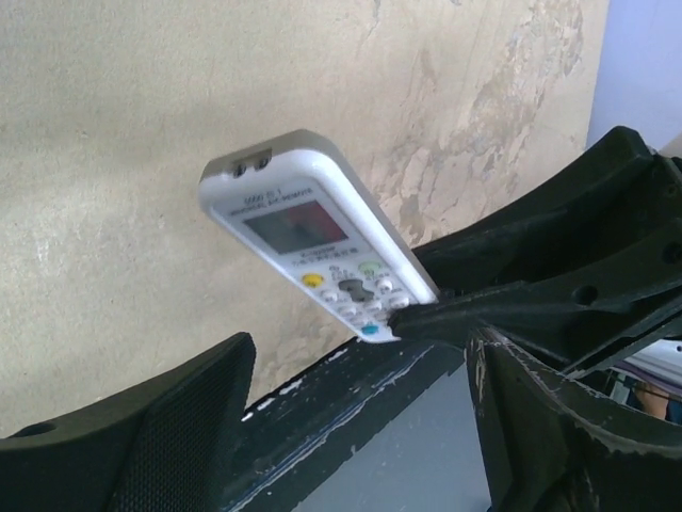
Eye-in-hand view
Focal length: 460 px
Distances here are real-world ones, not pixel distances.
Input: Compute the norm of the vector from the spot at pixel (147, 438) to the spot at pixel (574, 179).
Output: I'd say 182mm.
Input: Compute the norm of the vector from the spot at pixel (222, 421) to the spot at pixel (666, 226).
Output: I'd say 159mm.
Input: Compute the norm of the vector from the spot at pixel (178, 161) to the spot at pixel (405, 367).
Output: I'd say 283mm.
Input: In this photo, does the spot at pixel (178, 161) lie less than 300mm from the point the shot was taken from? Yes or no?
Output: yes
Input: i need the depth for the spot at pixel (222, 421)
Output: The spot at pixel (222, 421) sits about 124mm away.
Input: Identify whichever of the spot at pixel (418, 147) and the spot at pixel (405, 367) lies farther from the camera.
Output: The spot at pixel (405, 367), by depth.
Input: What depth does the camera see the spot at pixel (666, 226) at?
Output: It's roughly 151mm from the lens.
